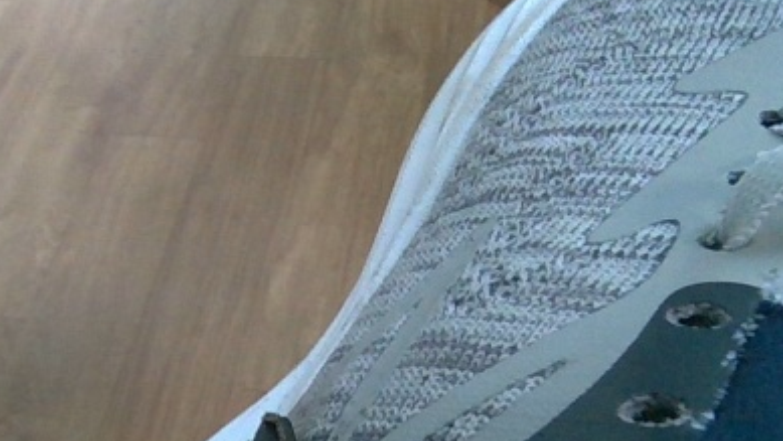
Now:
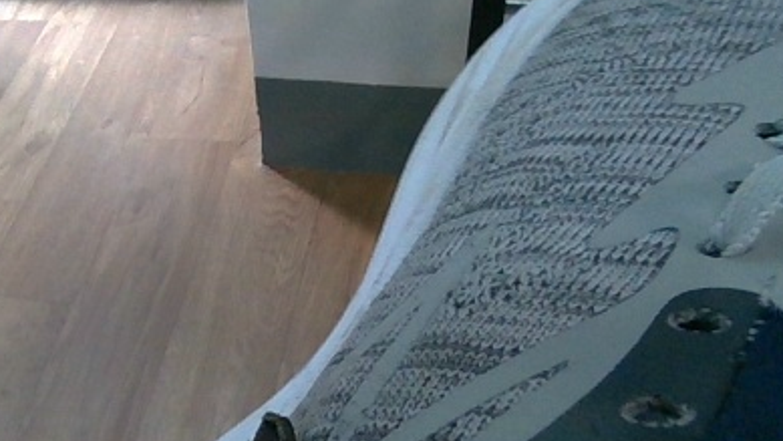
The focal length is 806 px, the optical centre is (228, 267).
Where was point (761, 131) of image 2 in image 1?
moved
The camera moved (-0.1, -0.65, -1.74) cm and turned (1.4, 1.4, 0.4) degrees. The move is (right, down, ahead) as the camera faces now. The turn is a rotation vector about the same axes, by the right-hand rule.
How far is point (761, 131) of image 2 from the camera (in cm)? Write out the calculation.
Same point in image 1: it moved, so can't triangulate
Estimated depth ≈ 9.8 cm
